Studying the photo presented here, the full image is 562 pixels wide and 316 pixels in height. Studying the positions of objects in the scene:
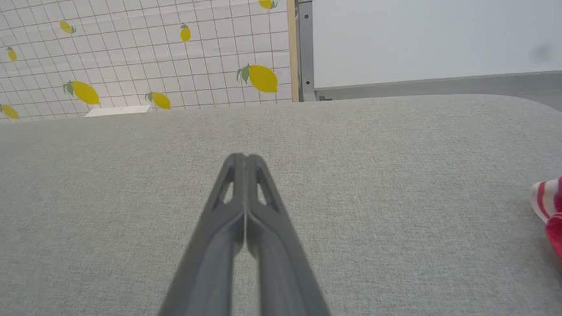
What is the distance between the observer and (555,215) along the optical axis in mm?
219

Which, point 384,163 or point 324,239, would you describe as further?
point 384,163

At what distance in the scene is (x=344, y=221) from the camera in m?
0.257

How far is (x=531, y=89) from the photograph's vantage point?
1.122 metres

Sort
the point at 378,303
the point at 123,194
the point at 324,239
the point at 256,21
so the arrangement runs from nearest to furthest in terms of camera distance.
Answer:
1. the point at 378,303
2. the point at 324,239
3. the point at 123,194
4. the point at 256,21

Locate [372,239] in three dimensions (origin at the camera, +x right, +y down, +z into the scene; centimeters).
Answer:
(6.4, 5.7, 24.3)

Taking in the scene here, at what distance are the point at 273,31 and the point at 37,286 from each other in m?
0.780

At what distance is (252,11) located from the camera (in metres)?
0.811

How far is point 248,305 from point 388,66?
3.386 feet

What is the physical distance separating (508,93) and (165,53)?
3.630 ft

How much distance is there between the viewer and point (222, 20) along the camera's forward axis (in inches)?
32.49

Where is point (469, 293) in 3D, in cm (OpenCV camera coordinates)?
(11.0, 8.0, 21.1)

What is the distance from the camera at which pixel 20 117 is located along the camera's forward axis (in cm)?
102.0

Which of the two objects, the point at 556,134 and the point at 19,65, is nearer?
the point at 556,134

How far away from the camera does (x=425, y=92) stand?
1.131 meters

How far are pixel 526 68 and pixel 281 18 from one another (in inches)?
31.93

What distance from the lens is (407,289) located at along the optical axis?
21.3cm

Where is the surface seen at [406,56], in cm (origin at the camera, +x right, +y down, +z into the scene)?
(40.0, -32.7, 106.3)

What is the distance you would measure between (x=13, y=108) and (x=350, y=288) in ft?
4.259

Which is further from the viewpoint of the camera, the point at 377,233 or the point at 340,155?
the point at 340,155

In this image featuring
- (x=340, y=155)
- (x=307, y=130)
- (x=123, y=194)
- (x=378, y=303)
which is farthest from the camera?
(x=307, y=130)

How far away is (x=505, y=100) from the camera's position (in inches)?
16.94

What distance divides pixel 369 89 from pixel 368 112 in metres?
0.772
